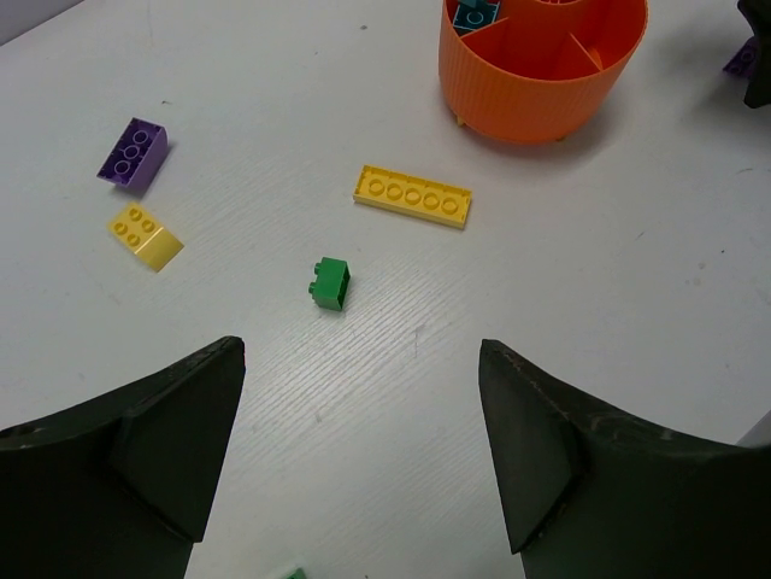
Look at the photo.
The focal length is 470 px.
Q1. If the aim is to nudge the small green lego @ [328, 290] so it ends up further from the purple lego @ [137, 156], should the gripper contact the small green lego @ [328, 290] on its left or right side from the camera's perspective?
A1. left

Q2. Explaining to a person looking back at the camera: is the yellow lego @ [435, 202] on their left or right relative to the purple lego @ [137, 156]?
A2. left

